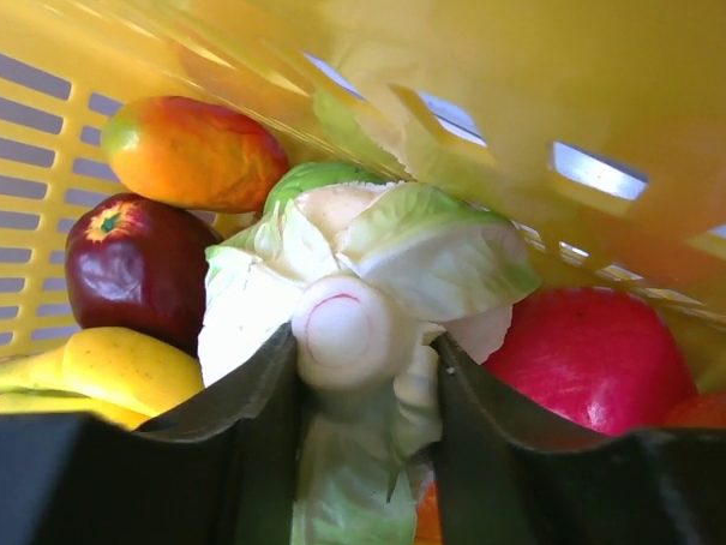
(1) Answer this for the image: the spot at pixel (119, 394) closer to the camera than the crinkly-leaved cabbage at pixel (433, 251)? Reply YES or NO.
Solution: NO
(2) Depth reading at the spot at pixel (408, 528), in millimetres?
Solution: 121
(3) is the spot at pixel (135, 207) behind the spot at pixel (492, 489) depth-wise
Reply YES or NO.
Solution: YES
